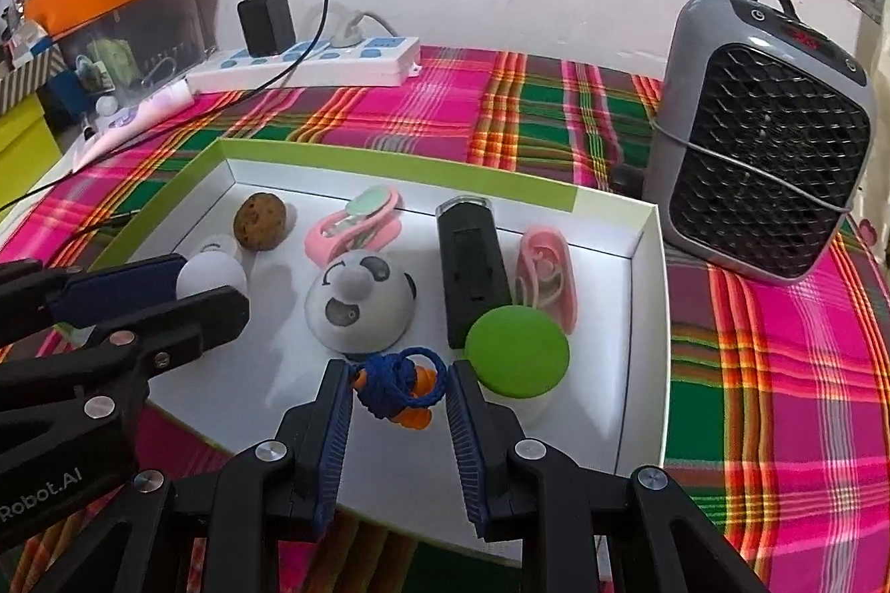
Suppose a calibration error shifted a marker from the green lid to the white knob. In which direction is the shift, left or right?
left
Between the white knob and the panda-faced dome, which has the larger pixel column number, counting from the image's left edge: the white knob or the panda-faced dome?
the panda-faced dome
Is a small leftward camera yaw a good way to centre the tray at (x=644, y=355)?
no
